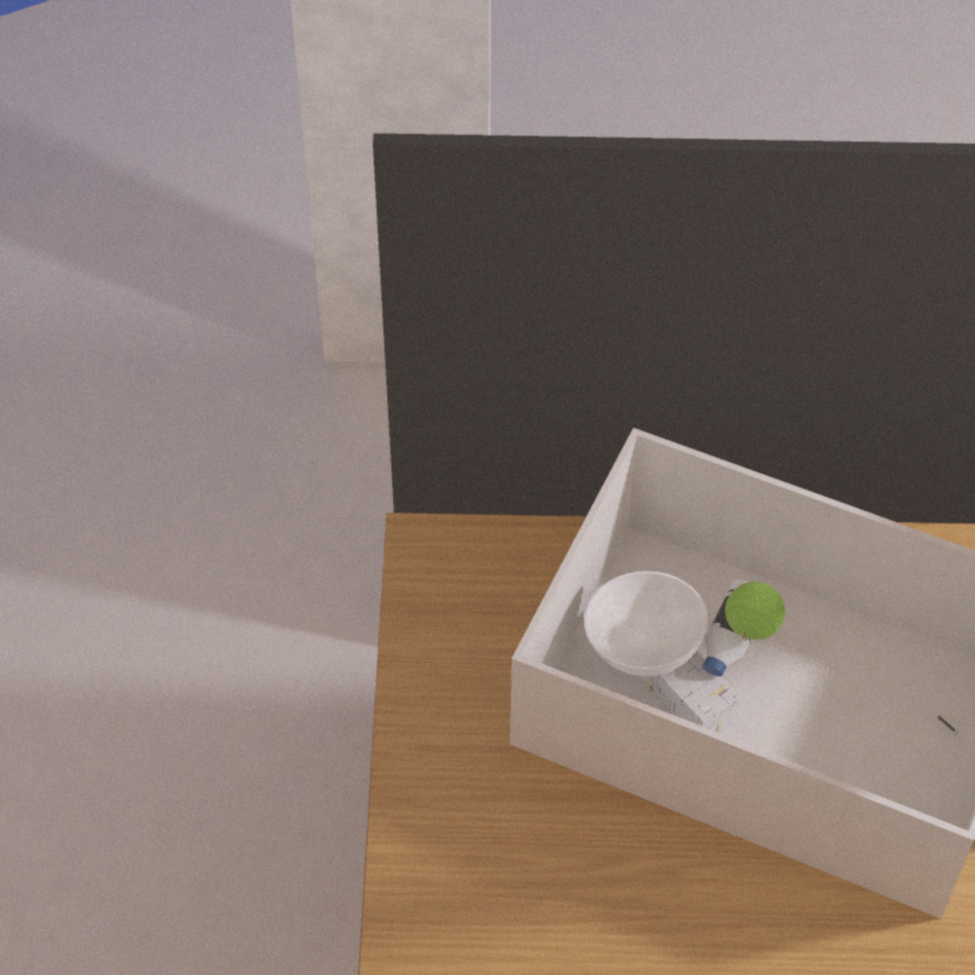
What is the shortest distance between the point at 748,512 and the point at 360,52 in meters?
1.134

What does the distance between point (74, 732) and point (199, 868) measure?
35.0 cm

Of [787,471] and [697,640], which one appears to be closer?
[697,640]

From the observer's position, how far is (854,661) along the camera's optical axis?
9.609 feet

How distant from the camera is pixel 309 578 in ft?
12.802

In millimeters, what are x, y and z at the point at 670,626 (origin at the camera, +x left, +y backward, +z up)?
(-245, -2869, -186)

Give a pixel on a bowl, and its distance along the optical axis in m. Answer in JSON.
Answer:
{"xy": [645, 622], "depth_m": 2.878}

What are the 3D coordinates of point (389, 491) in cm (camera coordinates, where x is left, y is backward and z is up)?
(18.4, -401.7, -0.8)

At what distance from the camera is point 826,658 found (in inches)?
115.41

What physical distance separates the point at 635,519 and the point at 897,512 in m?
0.598

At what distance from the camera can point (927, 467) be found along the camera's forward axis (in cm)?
333.3

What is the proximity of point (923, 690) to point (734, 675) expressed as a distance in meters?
0.256

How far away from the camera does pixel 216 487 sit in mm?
4023

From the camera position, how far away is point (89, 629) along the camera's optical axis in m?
3.837

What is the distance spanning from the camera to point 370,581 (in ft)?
12.791

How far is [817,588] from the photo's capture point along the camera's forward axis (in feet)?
9.756

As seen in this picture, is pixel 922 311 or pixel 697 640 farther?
pixel 922 311

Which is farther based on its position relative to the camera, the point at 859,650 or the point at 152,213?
the point at 152,213
